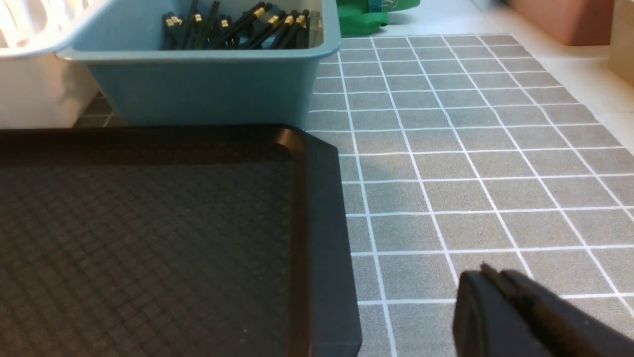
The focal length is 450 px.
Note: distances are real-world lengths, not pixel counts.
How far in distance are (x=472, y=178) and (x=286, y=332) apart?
0.194 m

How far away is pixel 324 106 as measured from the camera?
1.460 feet

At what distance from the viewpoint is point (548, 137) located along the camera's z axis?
399 mm

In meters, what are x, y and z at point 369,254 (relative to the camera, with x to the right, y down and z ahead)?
(0.029, 0.045, 0.297)

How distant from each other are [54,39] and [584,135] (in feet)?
1.490

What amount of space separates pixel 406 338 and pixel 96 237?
8.41 inches

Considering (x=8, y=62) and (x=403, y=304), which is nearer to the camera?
(x=403, y=304)

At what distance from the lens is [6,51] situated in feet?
1.165

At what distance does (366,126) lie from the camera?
417mm

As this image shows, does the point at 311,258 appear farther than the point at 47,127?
No

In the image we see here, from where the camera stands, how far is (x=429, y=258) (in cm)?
29.3

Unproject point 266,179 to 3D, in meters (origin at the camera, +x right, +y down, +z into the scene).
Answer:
(-0.047, -0.005, 0.351)

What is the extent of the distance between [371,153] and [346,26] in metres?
0.262

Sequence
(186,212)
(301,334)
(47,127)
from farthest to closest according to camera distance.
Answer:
1. (47,127)
2. (186,212)
3. (301,334)

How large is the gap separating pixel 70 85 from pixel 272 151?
0.199m

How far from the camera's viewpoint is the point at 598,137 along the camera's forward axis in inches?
15.66

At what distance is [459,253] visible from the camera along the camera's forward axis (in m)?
0.297

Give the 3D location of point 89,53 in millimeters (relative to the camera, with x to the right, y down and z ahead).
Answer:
(-184, -104, 350)

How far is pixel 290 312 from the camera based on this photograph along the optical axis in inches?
10.16

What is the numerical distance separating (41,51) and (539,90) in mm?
455

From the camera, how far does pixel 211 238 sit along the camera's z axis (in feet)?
0.995

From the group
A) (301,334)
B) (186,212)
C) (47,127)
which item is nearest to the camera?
(301,334)
